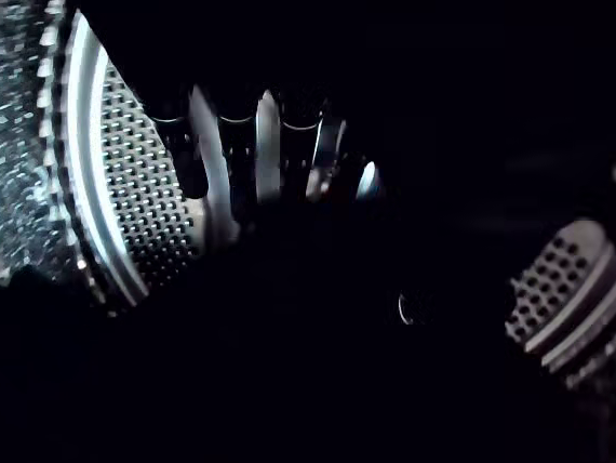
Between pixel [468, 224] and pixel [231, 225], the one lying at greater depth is pixel [231, 225].
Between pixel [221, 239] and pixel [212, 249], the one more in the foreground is pixel [221, 239].
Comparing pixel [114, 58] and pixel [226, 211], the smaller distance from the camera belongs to pixel [114, 58].
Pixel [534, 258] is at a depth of 68 millimetres.
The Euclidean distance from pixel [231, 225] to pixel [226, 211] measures 5 millimetres.
